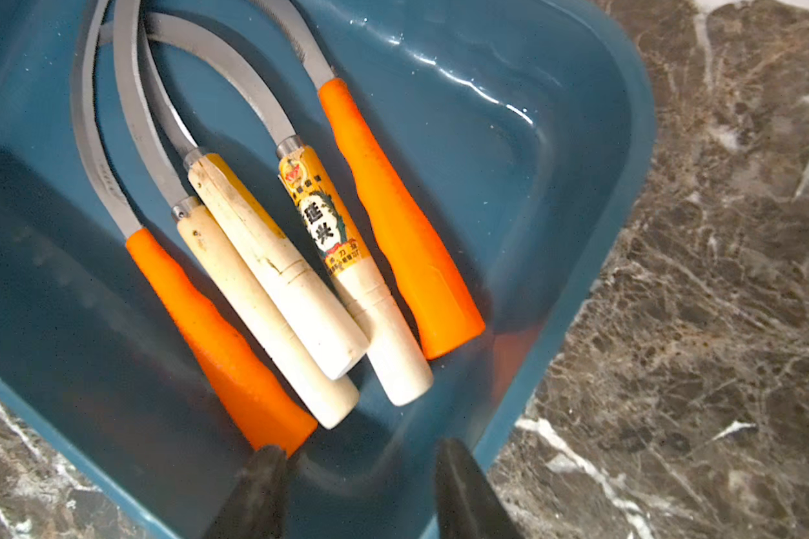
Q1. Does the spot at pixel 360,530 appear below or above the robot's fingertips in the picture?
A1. below

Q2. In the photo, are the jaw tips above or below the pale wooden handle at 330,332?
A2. below

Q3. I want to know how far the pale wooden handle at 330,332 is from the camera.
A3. 8 inches

